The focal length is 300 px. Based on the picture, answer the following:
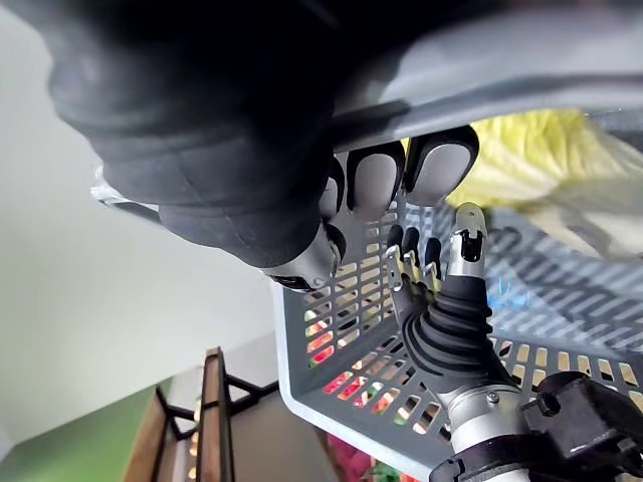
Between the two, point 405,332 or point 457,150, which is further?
point 405,332

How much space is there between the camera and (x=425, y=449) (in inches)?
9.09

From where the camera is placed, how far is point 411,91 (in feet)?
0.209

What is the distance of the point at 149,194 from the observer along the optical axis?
0.062 meters

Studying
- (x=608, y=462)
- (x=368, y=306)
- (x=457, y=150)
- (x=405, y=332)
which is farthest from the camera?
(x=368, y=306)

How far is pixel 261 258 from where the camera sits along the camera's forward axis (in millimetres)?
85

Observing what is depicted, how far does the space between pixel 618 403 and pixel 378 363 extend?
0.679ft

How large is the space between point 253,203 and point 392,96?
3.8 cm

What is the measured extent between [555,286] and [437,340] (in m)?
0.146

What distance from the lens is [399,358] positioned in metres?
0.324

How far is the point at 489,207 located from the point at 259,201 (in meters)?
0.275

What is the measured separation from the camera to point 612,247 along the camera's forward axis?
0.214 metres

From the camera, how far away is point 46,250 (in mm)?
1377

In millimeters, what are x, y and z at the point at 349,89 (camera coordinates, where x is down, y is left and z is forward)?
(-34, -8, 64)

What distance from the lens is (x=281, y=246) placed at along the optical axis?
0.270 ft

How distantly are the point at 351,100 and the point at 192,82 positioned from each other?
36 mm

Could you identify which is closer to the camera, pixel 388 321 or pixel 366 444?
pixel 366 444

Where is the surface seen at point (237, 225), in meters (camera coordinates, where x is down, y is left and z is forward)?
(-0.006, 0.017, 0.070)

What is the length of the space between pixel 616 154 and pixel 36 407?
241.2 centimetres

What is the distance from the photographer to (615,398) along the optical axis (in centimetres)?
15.6

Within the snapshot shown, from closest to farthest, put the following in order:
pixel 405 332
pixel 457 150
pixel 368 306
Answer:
1. pixel 457 150
2. pixel 405 332
3. pixel 368 306

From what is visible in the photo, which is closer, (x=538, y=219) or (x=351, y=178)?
(x=351, y=178)

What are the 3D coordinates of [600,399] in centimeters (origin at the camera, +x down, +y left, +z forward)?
(7.6, -14.7, 15.3)
